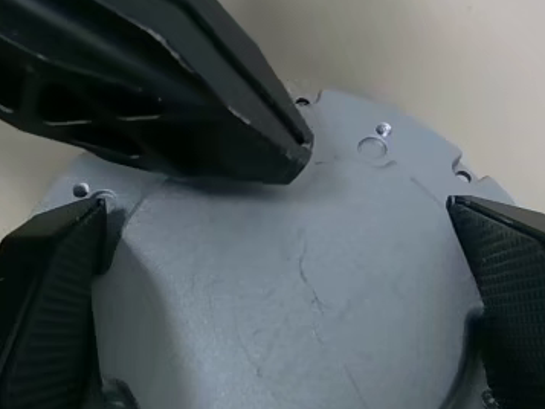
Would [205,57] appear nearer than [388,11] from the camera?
Yes

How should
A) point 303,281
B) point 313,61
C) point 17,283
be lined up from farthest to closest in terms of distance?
point 313,61 > point 303,281 > point 17,283

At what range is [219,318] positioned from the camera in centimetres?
8.9

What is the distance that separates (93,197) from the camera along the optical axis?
0.10 m

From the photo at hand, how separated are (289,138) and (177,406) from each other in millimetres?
41

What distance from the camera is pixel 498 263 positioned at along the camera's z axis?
0.289 feet

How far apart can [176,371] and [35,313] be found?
0.03 m

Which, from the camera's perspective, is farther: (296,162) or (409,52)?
(409,52)

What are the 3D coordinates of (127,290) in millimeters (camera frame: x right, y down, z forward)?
(-22, 13, 90)

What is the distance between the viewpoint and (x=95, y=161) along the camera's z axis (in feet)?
0.34

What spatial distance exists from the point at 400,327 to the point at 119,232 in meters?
0.04

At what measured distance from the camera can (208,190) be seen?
9.9cm

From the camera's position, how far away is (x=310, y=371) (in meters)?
0.09

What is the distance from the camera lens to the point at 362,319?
91 millimetres

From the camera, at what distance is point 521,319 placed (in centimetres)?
8.2

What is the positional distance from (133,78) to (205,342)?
3.9cm

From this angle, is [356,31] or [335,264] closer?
[335,264]

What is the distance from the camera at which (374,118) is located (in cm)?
11.2

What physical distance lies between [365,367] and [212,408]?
0.02 meters

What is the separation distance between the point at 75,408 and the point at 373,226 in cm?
5.2

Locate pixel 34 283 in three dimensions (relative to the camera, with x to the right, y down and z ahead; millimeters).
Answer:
(-28, 9, 68)

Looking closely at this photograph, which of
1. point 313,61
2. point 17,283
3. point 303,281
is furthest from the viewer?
point 313,61

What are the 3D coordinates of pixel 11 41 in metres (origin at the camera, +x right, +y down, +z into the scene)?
(-0.032, -0.020, 0.069)
